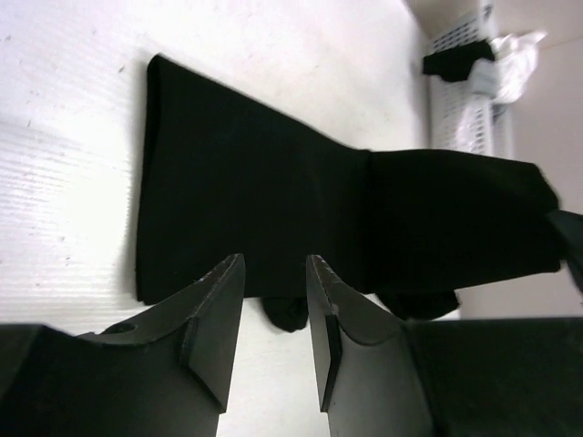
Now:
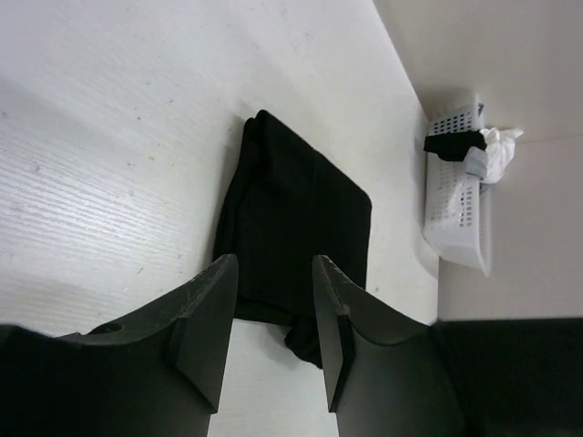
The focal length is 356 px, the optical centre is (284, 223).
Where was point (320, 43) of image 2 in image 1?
out of view
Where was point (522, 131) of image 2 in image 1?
[544, 33]
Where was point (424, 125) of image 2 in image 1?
[422, 44]
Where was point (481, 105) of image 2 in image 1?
[488, 7]
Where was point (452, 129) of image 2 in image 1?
[455, 44]
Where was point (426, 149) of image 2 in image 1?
[427, 72]
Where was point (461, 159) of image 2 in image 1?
[465, 77]
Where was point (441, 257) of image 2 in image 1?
hidden
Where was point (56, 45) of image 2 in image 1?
out of view
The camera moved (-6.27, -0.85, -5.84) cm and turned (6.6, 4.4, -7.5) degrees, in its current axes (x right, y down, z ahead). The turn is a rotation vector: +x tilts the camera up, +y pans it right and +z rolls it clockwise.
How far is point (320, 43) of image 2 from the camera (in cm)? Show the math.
Same point in image 1: out of view, so can't triangulate
Depth ≈ 39.7 cm
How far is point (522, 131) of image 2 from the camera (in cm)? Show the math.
Same point in image 1: (544, 33)
Lens distortion: small
Corrected for the turn = (544, 33) rotated by (-6.6, -4.4, 7.5) degrees = (511, 121)
Shift in x = 511 - 522 = -11 px
Pixels from centre = 511 - 284 = 227 px
Depth = (focal length × move right - pixels from centre × move ahead) / shift = (356 × (-6.27) - 227 × (-5.84)) / (-11) = (-2232.12 - (-1325.68)) / (-11) = -906.44 / (-11) = 82.4 cm
